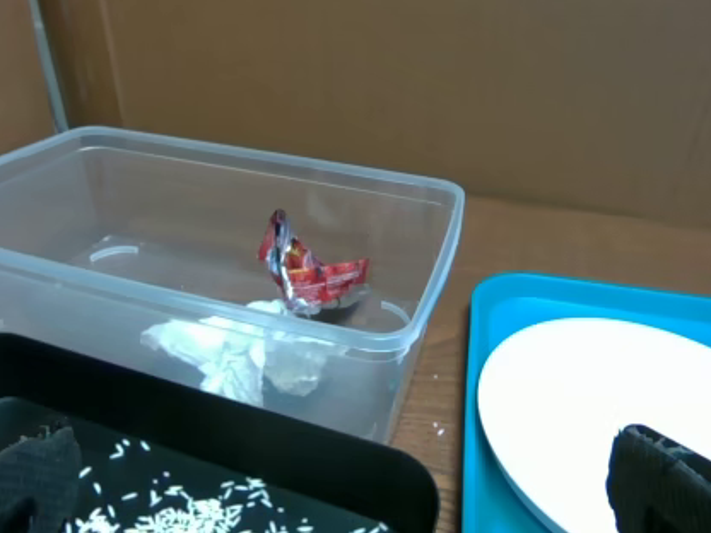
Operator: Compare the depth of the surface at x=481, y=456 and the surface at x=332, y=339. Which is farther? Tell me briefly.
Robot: The surface at x=481, y=456, it's more distant.
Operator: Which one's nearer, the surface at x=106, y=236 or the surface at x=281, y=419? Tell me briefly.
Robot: The surface at x=281, y=419 sits closer.
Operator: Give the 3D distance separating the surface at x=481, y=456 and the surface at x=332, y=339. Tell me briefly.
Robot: I'd say 12.3 centimeters.
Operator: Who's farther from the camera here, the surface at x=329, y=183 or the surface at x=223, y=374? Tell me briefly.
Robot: the surface at x=329, y=183
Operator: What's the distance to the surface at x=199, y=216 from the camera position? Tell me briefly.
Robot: 44.6 centimeters, roughly.
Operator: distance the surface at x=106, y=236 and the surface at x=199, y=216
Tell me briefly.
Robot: Just about 9.4 centimeters.
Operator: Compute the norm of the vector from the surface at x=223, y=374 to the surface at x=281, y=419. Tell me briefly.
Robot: I'd say 4.3 centimeters.
